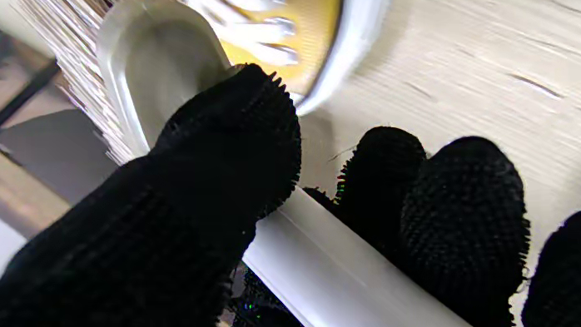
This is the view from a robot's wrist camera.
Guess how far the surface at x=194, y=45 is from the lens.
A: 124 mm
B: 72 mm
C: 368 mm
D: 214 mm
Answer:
A
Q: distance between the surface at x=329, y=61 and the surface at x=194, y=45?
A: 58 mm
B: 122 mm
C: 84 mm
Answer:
C
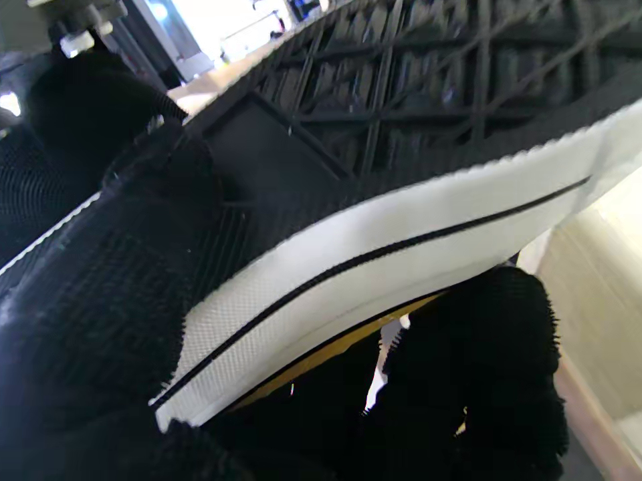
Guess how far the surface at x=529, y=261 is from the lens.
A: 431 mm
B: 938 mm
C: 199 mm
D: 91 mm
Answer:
A
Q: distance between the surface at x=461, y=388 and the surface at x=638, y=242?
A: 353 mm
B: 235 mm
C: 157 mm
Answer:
B
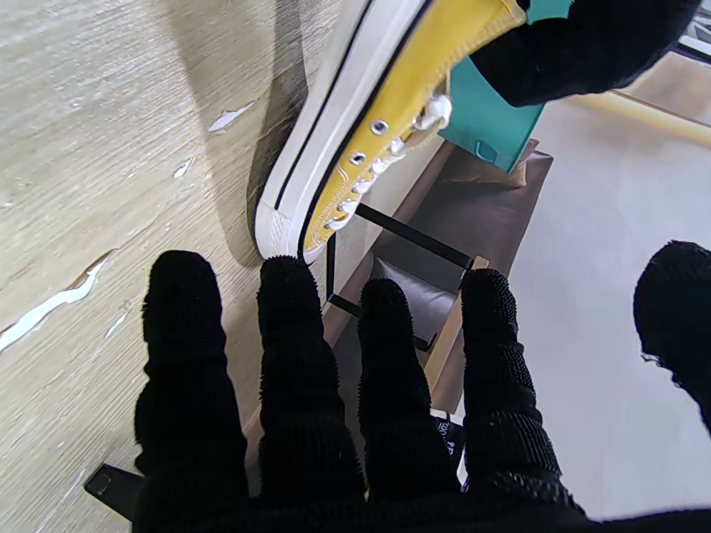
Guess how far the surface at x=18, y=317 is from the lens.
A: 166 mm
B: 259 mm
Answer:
A
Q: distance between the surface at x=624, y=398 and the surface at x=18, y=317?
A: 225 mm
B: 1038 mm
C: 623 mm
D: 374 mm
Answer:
C
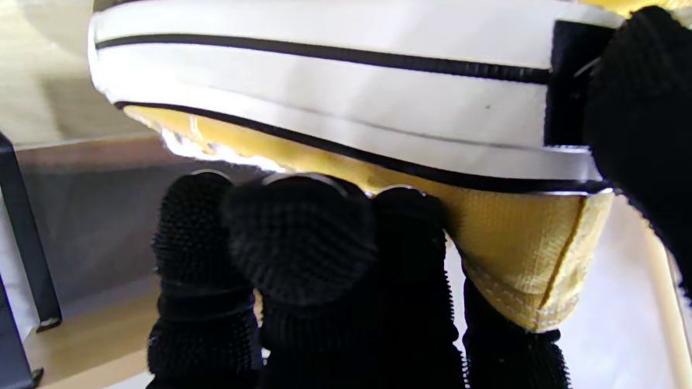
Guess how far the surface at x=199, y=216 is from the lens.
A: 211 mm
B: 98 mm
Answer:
B
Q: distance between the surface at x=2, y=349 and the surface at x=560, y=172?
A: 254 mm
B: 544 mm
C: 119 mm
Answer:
A
